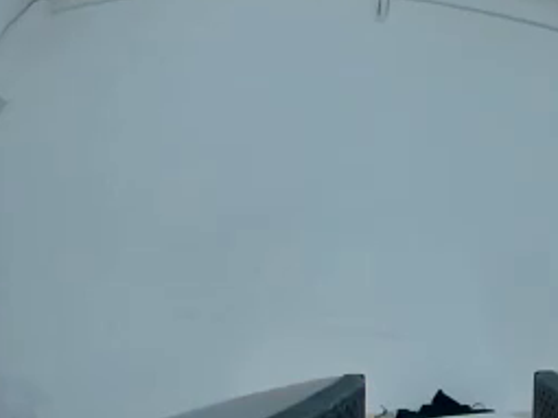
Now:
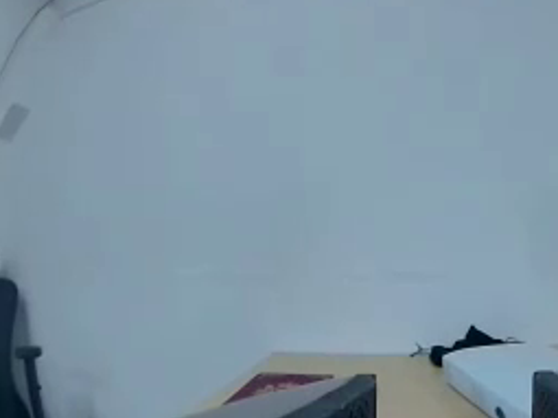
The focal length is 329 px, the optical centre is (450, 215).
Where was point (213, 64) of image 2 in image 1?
[199, 90]
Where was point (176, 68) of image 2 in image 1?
[161, 89]
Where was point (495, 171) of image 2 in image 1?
[474, 234]
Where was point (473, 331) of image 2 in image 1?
[440, 396]
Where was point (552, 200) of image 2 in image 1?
[528, 266]
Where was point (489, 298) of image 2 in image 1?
[458, 362]
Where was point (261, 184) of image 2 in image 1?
[234, 224]
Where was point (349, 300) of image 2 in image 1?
[314, 355]
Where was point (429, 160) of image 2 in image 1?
[409, 218]
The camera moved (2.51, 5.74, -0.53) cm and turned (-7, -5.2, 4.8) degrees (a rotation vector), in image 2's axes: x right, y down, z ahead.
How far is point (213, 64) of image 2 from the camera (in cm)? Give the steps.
In image 1: (199, 90)
Lens distortion: too large to triangulate
Depth: about 89.4 cm
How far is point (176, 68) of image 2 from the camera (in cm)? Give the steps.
In image 1: (161, 89)
Lens distortion: too large to triangulate
Depth: about 88.0 cm
